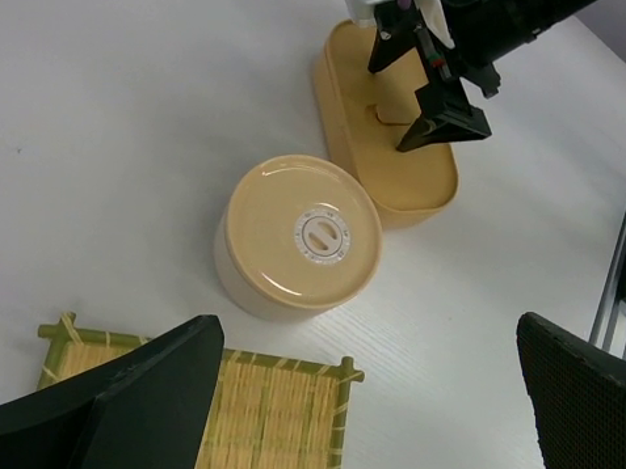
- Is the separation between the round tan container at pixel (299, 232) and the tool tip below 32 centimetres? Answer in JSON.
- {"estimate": true}
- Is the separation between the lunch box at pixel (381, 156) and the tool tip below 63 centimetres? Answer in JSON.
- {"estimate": true}
